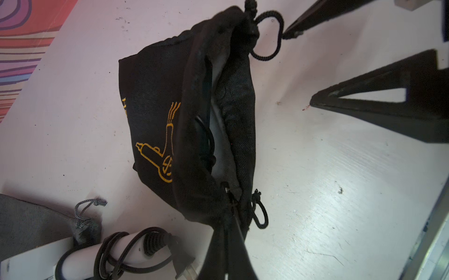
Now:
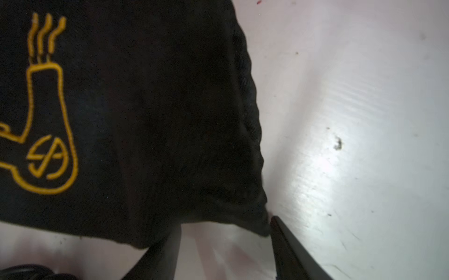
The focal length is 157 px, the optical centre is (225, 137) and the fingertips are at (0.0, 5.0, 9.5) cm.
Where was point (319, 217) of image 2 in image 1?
[327, 228]
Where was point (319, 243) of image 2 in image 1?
[326, 243]
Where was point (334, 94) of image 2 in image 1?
[340, 164]
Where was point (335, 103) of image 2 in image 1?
[340, 169]
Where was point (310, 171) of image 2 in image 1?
[324, 202]
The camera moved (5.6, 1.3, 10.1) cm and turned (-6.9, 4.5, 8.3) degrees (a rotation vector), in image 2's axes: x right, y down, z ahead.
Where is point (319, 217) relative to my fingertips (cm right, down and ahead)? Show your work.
Same point in image 1: (327, 228)
Lens distortion: small, but non-square pixels can throw off triangulation
Depth by eye ≈ 9.4 cm
Right of the camera ≈ 5.6 cm
Down from the camera ≈ 4.5 cm
Offset = (right, down, depth) − fingertips = (5.6, 4.5, 9.4) − (0.0, 5.0, 9.5) = (5.6, -0.5, -0.1) cm
Between the fingers? no
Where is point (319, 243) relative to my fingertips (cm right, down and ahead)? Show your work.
Same point in image 1: (326, 243)
Lens distortion: small, but non-square pixels can throw off triangulation
Depth by eye ≈ 9.3 cm
Right of the camera ≈ 5.6 cm
Down from the camera ≈ 5.9 cm
Offset = (right, down, depth) − fingertips = (5.6, 5.9, 9.3) − (0.0, 5.0, 9.5) = (5.6, 0.9, -0.2) cm
Between the fingers? no
